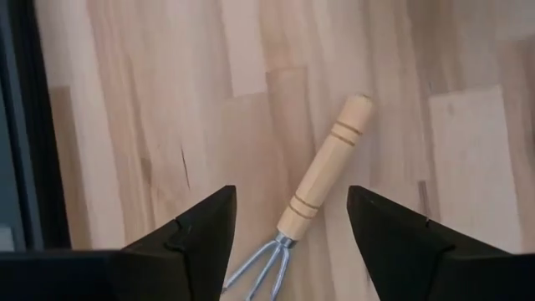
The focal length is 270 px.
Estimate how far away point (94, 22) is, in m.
0.183
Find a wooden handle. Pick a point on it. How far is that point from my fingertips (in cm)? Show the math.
Where the fingertips would meet: pixel (294, 200), depth ~ 11.0 cm
Wooden handle: pixel (333, 155), depth ~ 15.5 cm
Ahead = object depth - fingertip depth = 15.5 - 11.0 = 4.5 cm
Right of the fingertips ~ 2.6 cm
Down from the fingertips ~ -1.8 cm
Straight-line distance = sqrt(ahead**2 + right**2 + down**2) = sqrt(4.5**2 + 2.6**2 + (-1.8)**2) = 5.5 cm
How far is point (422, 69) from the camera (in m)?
0.163
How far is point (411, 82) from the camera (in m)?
0.164
